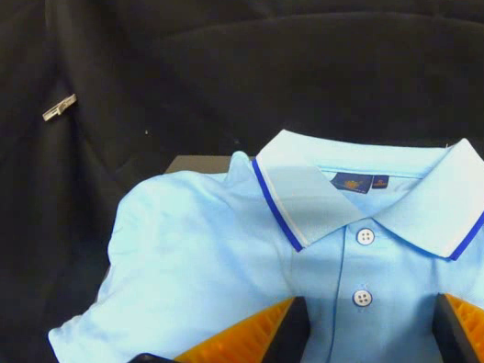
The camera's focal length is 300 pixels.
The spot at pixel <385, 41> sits 0.491 meters from the camera.
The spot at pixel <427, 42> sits 0.456 meters from the camera.
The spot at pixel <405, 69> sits 0.523 meters from the camera.
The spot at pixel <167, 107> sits 0.794 meters from the camera.
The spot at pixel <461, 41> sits 0.419 meters from the camera.
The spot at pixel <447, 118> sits 0.575 meters from the camera.
